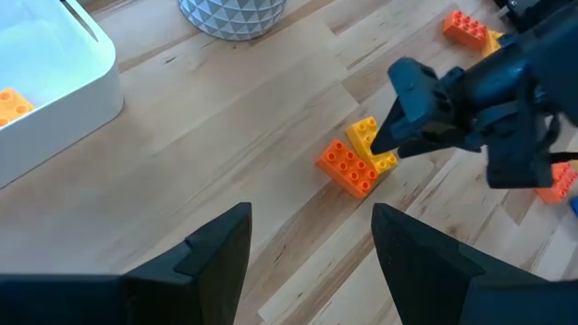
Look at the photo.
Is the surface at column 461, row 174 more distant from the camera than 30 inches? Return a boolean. false
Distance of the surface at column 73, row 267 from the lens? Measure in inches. 9.6
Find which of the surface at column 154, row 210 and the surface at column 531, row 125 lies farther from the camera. surface at column 154, row 210
